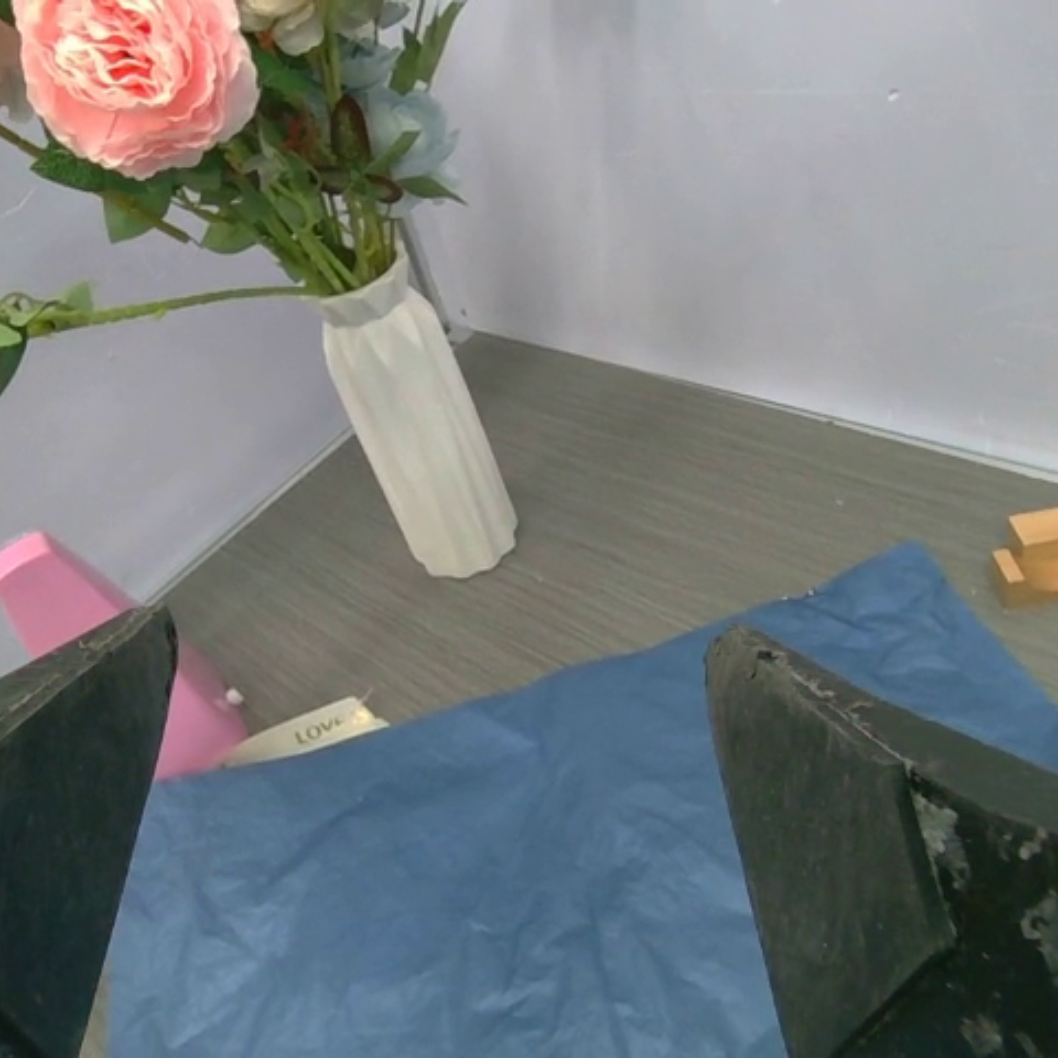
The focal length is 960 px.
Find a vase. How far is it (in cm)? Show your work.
Pixel: (391, 362)
Edges: (361, 447), (470, 400)
Apparent size = √((470 - 361)² + (447 - 400)²) = 119 px
True size ≈ 7.9 cm
Depth = focal length × true size / apparent size = 960 × 7.9 / 119 = 63.7 cm
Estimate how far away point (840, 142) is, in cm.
58.2
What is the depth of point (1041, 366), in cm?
58.3
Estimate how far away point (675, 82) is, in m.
0.637
